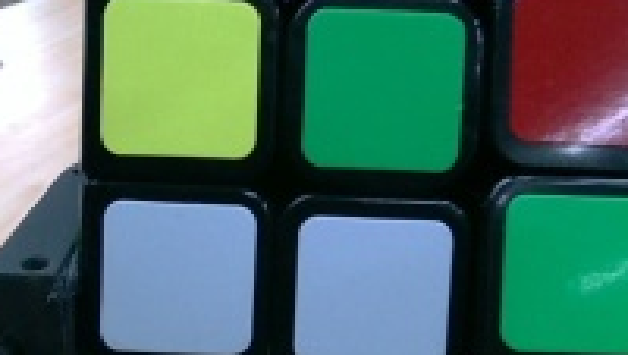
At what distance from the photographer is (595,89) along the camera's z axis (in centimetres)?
7.4

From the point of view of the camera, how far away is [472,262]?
0.076 meters

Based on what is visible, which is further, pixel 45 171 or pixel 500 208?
pixel 45 171

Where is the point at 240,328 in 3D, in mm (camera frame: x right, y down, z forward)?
(-8, 17, 74)

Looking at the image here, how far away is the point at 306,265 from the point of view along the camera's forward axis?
7.4 cm

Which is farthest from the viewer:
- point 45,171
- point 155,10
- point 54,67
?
point 54,67

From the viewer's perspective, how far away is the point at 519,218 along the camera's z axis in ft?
0.243

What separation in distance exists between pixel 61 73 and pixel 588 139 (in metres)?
0.426

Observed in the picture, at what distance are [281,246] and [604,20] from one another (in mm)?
42

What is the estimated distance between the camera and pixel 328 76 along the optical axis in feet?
0.240

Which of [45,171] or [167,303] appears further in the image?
[45,171]

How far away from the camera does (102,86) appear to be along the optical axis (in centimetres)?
7.2

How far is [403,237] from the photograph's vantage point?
0.074 m

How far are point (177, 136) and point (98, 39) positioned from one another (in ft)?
0.044

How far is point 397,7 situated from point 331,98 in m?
0.012

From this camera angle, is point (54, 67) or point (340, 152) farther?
point (54, 67)

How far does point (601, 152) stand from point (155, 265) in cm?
4.9

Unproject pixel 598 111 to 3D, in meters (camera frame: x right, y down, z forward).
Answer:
(0.030, -0.007, 0.074)

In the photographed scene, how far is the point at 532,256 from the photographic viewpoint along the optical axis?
7.4 centimetres

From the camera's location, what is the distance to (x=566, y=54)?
74 mm

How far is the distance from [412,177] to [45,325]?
0.043 metres

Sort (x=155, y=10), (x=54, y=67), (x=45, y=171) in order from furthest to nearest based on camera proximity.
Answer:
(x=54, y=67) > (x=45, y=171) > (x=155, y=10)

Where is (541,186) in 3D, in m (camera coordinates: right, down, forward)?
(0.024, 0.001, 0.074)
